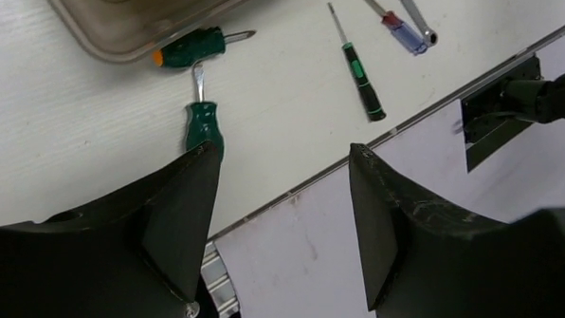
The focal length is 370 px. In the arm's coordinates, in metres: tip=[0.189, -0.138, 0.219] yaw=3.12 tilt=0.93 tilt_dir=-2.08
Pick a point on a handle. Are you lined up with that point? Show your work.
Handle: at (203, 128)
Where the gripper would land if lowered vertically: (165, 108)
Error right in the picture ≈ 0.025 m
Error up in the picture ≈ -0.016 m
Picture right, in the arm's axes = (cos(yaw), sin(yaw)) = (cos(3.12), sin(3.12)) = (-1.000, 0.022)
Picture up, in the arm's axes = (-sin(yaw), cos(yaw)) = (-0.022, -1.000)
Move = error right * picture right + error up * picture up = 0.025 * (-1.000, 0.022) + (-0.016) * (-0.022, -1.000) = (-0.025, 0.017) m
New position = tip + move = (0.189, -0.138) + (-0.025, 0.017) = (0.164, -0.121) m
Distance to move = sqrt((-0.025)^2 + 0.017^2) = 0.030 m
Lined up (within 0.02 m)? 0.030 >= 0.02, so no
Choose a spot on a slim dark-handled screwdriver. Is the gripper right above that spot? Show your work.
Slim dark-handled screwdriver: at (375, 114)
Where the gripper would land if lowered vertically: (165, 108)
Error right in the picture ≈ 0.232 m
Error up in the picture ≈ -0.016 m
Picture right, in the arm's axes = (cos(yaw), sin(yaw)) = (cos(3.12), sin(3.12)) = (-1.000, 0.022)
Picture up, in the arm's axes = (-sin(yaw), cos(yaw)) = (-0.022, -1.000)
Move = error right * picture right + error up * picture up = 0.232 * (-1.000, 0.022) + (-0.016) * (-0.022, -1.000) = (-0.232, 0.021) m
New position = tip + move = (0.189, -0.138) + (-0.232, 0.021) = (-0.043, -0.117) m
Distance to move = sqrt((-0.232)^2 + 0.021^2) = 0.233 m
Lined up (within 0.02 m)? 0.233 >= 0.02, so no
